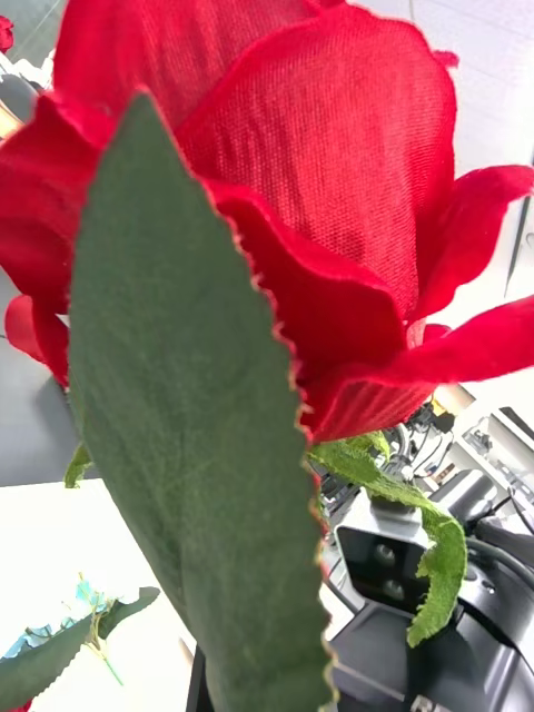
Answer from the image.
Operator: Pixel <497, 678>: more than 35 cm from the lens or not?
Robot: no
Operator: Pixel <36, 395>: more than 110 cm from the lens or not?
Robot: yes
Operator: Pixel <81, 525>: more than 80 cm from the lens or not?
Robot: no
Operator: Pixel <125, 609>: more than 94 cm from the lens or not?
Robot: no
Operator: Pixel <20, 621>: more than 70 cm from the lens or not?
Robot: no
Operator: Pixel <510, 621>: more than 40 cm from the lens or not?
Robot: no
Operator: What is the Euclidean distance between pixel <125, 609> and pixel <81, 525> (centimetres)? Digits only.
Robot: 13.2
